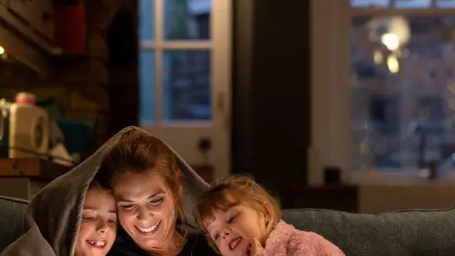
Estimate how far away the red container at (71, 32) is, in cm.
444.5
